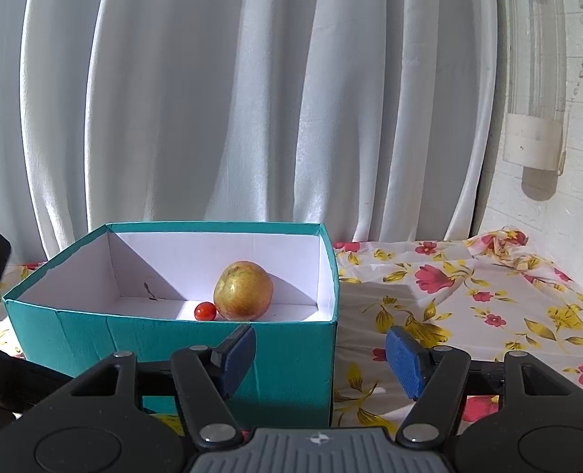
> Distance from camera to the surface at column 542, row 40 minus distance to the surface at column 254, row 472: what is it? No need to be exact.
Depth-wise, the surface at column 542, row 40 exceeds the surface at column 254, row 472 by 33 cm.
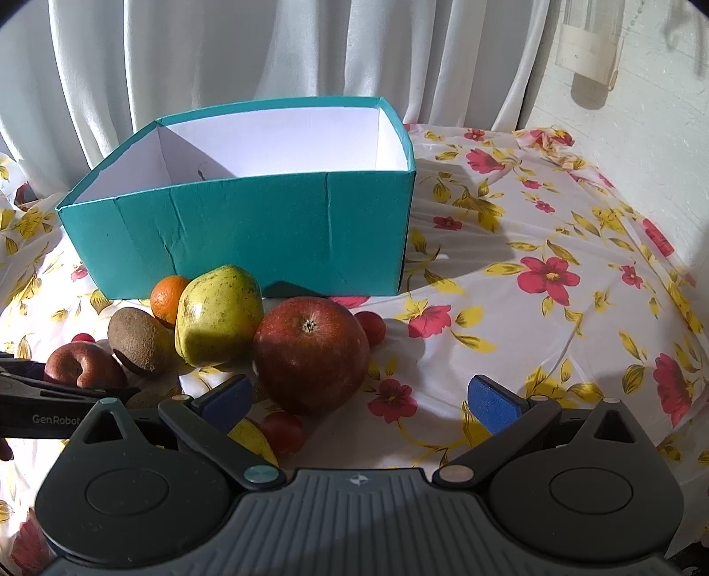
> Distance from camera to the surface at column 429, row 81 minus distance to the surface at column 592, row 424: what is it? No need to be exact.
Depth-wise, the surface at column 429, row 81 exceeds the surface at column 592, row 424 by 41 cm.
